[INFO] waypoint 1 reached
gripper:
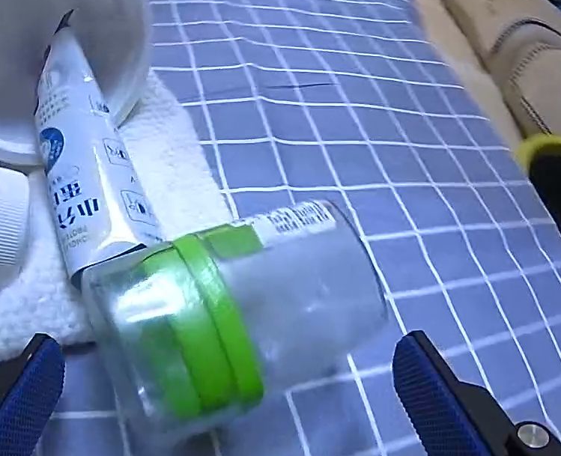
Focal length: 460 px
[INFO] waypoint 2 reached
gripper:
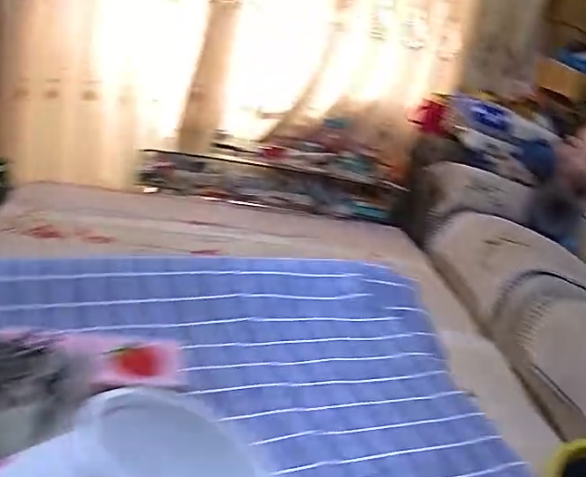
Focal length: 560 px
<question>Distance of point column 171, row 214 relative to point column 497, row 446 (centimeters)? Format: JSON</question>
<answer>{"estimate_cm": 206.5}</answer>
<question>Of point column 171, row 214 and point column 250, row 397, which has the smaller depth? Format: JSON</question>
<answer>{"estimate": "point column 250, row 397"}</answer>
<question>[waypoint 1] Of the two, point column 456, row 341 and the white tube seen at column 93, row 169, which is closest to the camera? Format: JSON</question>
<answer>{"estimate": "white tube seen at column 93, row 169"}</answer>
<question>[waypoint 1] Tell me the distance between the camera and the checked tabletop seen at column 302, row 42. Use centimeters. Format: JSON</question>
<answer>{"estimate_cm": 27.3}</answer>
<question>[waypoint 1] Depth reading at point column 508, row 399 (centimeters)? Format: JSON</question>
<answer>{"estimate_cm": 15.9}</answer>
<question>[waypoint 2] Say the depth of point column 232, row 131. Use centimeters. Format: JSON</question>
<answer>{"estimate_cm": 288.0}</answer>
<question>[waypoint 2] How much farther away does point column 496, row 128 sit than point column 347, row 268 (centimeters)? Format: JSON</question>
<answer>{"estimate_cm": 182.9}</answer>
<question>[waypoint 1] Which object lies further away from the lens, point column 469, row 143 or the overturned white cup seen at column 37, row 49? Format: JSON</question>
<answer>{"estimate": "point column 469, row 143"}</answer>
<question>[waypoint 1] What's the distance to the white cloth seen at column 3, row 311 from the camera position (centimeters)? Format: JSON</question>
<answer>{"estimate_cm": 11.4}</answer>
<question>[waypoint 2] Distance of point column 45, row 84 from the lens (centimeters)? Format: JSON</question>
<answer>{"estimate_cm": 257.2}</answer>
